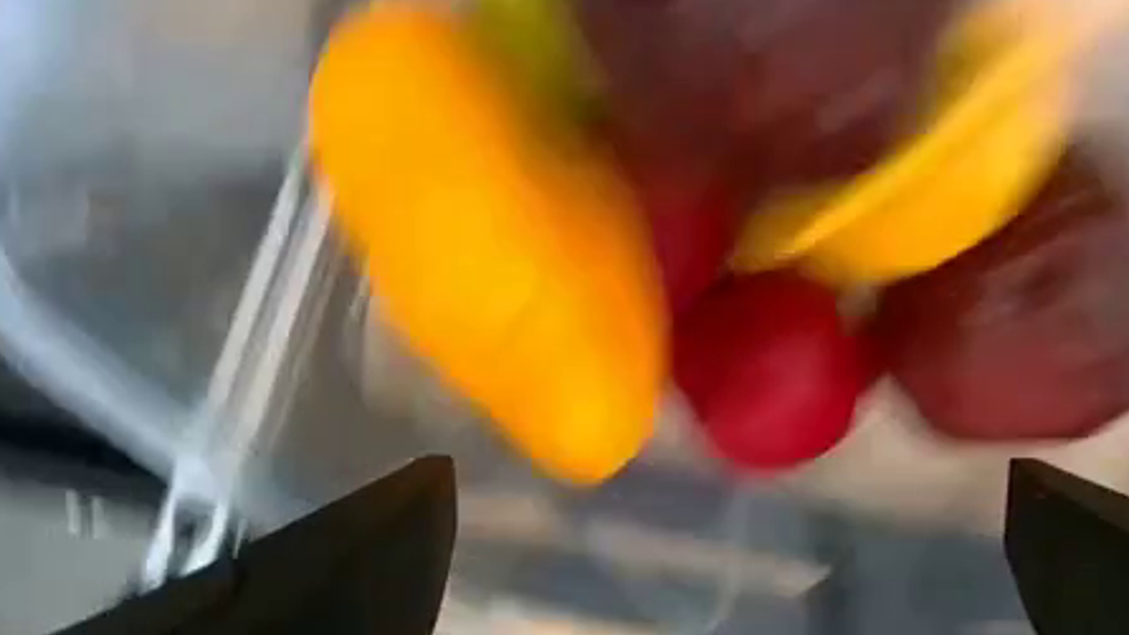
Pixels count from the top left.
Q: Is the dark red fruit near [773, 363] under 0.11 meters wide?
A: yes
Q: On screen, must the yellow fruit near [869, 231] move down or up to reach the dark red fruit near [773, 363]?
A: down
